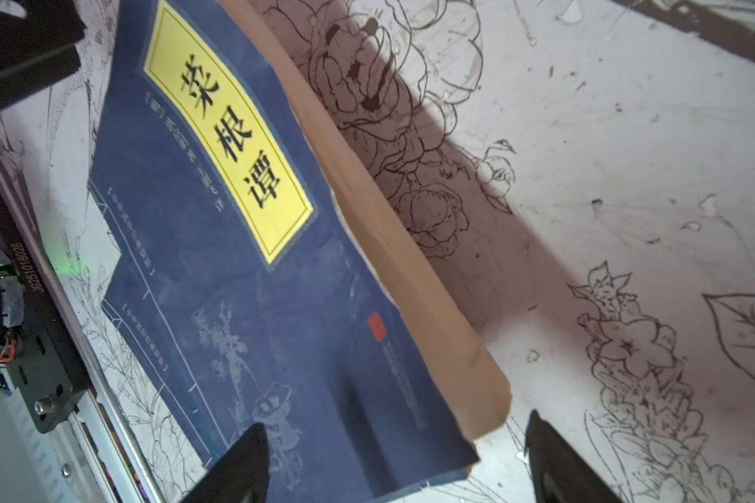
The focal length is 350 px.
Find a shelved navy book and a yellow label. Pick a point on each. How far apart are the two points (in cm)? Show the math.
Shelved navy book: pixel (255, 315), depth ≈ 13.4 cm
Yellow label: pixel (183, 65), depth ≈ 13.0 cm
Difference in the image plane ≈ 9.2 cm
Depth difference = 13.4 - 13.0 = 0.4 cm
Straight-line distance = sqrt(difference in the image plane^2 + depth difference^2) = sqrt(9.2^2 + 0.4^2) = 9.2 cm
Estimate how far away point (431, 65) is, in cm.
13.6
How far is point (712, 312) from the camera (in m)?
0.107
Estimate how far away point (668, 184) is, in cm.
10.9
